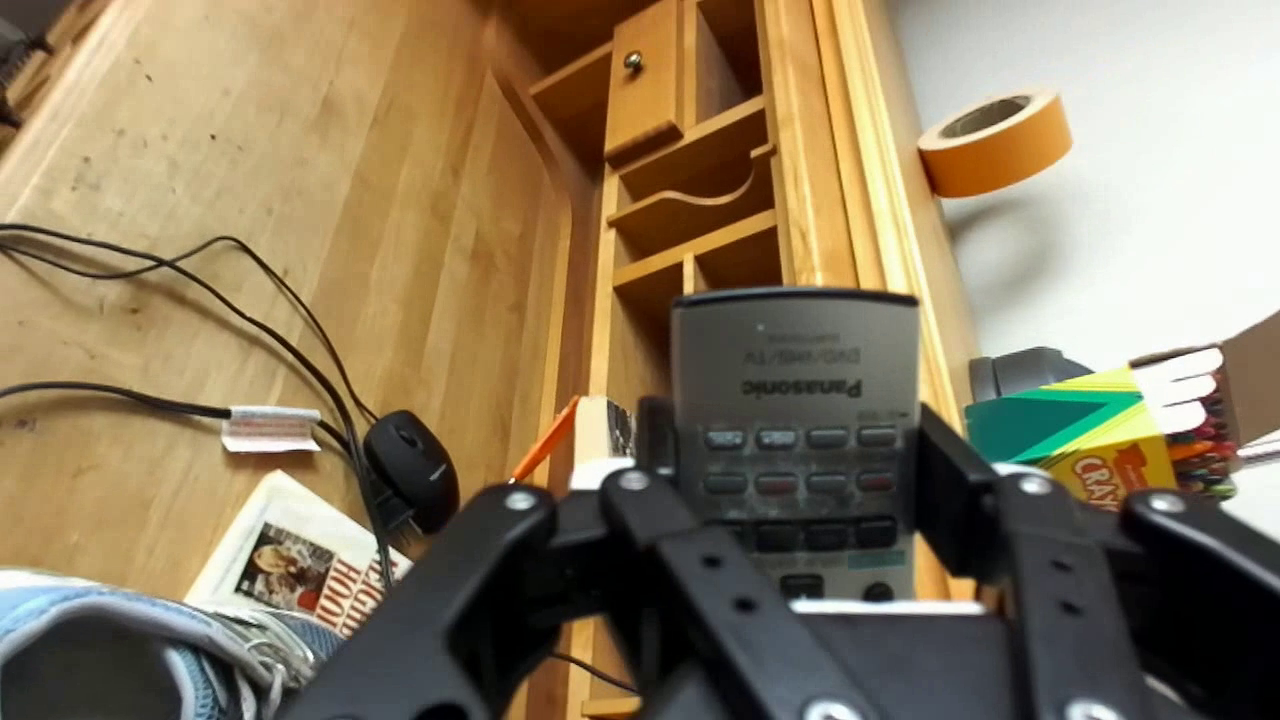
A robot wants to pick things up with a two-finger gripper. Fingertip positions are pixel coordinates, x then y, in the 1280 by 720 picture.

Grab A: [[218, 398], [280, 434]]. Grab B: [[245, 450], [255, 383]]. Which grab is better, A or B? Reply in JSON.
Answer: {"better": "B", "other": "slips"}

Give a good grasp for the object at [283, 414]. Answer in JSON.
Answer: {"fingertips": [[262, 395], [263, 438]]}

